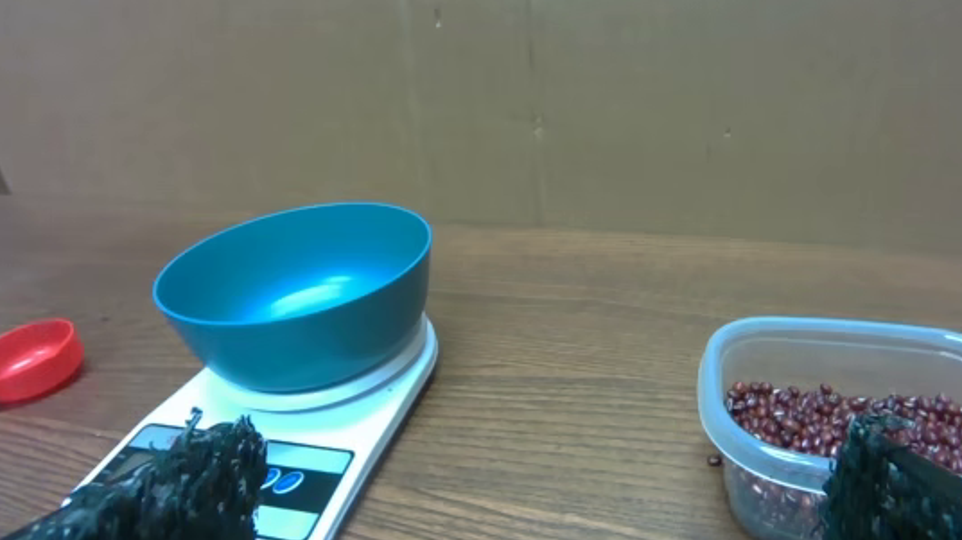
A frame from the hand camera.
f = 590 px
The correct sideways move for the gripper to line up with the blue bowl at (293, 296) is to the left.
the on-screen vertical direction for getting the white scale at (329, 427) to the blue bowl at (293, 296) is up
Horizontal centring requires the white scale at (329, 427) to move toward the right.
